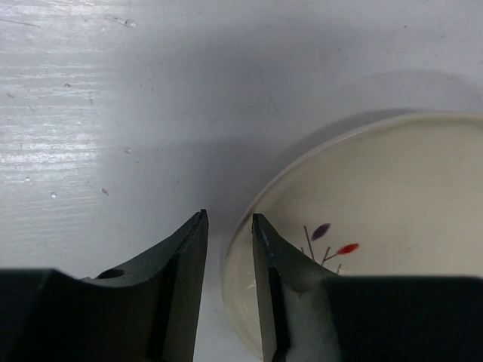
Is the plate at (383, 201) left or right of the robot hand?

right

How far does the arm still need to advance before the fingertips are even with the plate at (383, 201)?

~0.9 inches

